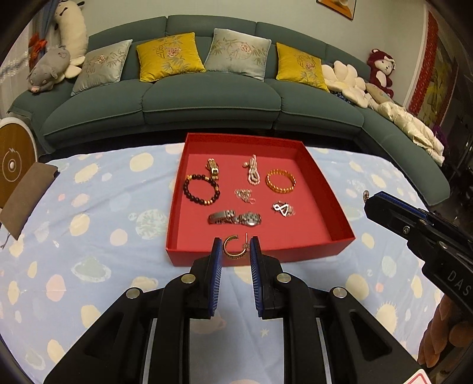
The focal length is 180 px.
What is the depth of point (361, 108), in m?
1.078
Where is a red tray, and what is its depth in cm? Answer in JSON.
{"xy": [276, 234], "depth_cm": 25.9}
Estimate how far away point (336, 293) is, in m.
0.063
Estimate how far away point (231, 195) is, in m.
0.299
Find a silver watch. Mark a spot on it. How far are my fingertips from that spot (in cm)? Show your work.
Where the fingertips would meet: pixel (237, 246), depth ≈ 13.1 cm
Silver watch: pixel (235, 217), depth ≈ 26.4 cm
Forward = object depth − fingertip depth = 26.4 − 13.1 = 13.3 cm
Right of the fingertips ≈ -0.3 cm
Down from the fingertips ≈ -0.7 cm
Distance = √(forward² + right² + down²) = √(13.3² + (-0.3)² + (-0.7)²) = 13.3 cm
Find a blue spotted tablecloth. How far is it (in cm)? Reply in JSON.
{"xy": [97, 224], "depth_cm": 22.2}
